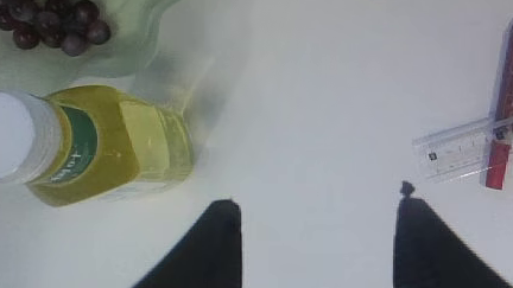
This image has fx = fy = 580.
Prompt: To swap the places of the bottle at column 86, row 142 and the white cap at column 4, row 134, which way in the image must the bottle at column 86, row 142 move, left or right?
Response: Left

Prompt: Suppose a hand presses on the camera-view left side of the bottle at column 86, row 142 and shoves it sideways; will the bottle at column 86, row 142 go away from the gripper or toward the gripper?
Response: Toward the gripper

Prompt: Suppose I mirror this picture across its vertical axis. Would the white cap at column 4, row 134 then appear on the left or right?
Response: Right

